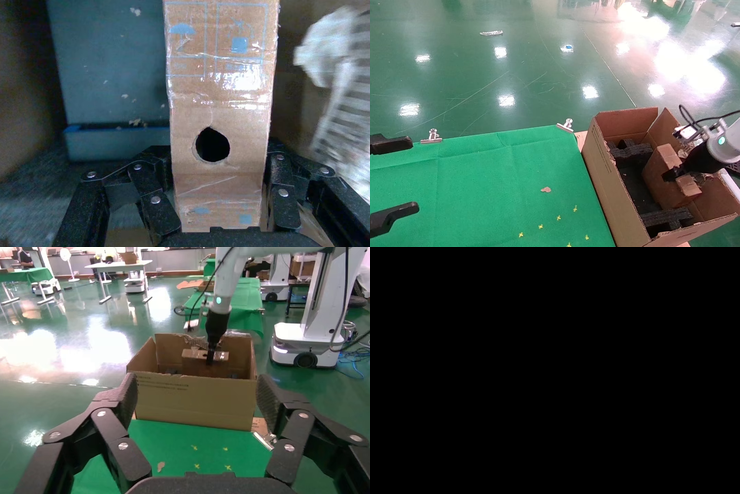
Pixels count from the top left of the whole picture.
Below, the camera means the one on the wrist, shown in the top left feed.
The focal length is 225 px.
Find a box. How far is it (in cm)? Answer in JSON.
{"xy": [219, 110], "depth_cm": 10.7}
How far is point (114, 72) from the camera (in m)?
0.237
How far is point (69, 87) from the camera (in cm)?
23.8
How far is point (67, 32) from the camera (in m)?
0.221
